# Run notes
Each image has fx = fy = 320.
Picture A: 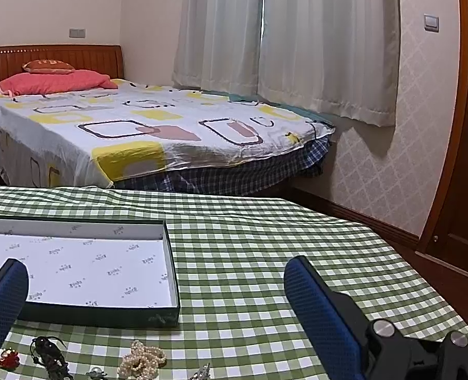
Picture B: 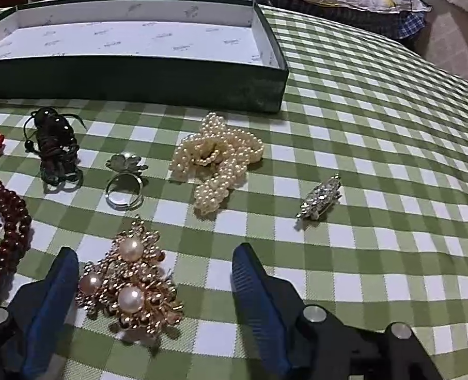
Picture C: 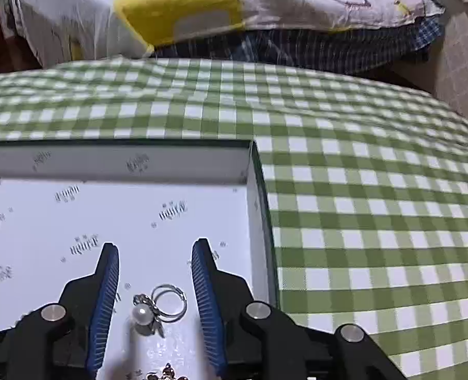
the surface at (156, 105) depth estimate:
0.26 metres
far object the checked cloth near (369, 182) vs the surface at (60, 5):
the surface at (60, 5)
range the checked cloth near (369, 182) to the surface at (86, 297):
0.22 metres
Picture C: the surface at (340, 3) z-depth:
0.67 metres
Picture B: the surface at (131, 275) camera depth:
0.11 metres
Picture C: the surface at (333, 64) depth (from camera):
0.74 metres
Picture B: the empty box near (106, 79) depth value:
0.19 metres
